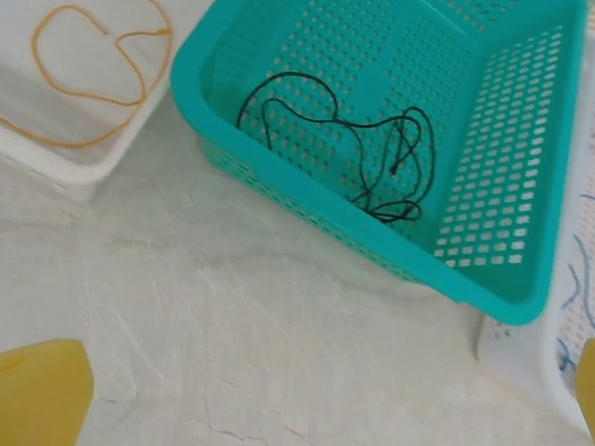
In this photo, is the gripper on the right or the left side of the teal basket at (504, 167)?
Left.
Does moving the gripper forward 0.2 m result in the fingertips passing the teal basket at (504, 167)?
No.
